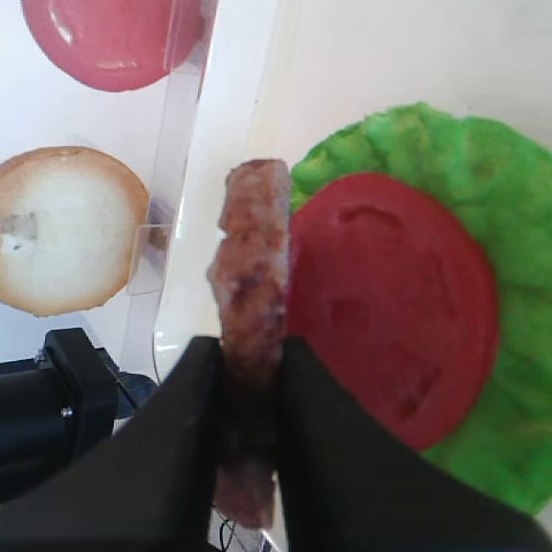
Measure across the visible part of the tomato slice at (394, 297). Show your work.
Real size ≈ 7.4 cm
Endpoints: (305, 206), (482, 386)
Apparent size = √((482 − 305)² + (386 − 206)²) = 252 px
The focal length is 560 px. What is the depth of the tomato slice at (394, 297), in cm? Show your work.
Distance from the camera = focal length × real size ÷ apparent size = 560 × 7.4 ÷ 252 = 16.4 cm
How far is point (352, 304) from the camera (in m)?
0.168
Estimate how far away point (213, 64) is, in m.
0.237
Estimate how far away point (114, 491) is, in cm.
6.4
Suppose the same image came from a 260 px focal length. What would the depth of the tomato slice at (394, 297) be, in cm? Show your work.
Distance from the camera = focal length × real size ÷ apparent size = 260 × 7.4 ÷ 252 = 7.6 cm
